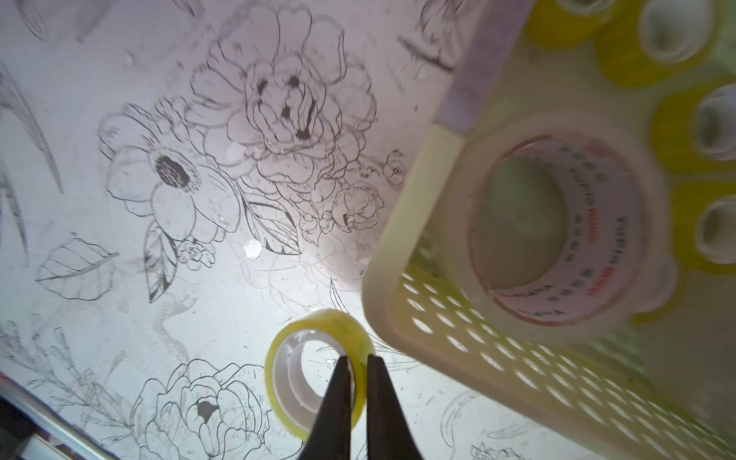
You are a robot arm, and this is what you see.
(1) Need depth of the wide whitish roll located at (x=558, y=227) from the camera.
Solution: approximately 159 millimetres
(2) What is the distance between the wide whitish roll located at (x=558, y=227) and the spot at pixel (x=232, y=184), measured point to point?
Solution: approximately 205 millimetres
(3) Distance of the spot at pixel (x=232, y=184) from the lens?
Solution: approximately 164 millimetres
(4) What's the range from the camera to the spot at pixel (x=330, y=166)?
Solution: approximately 162 millimetres
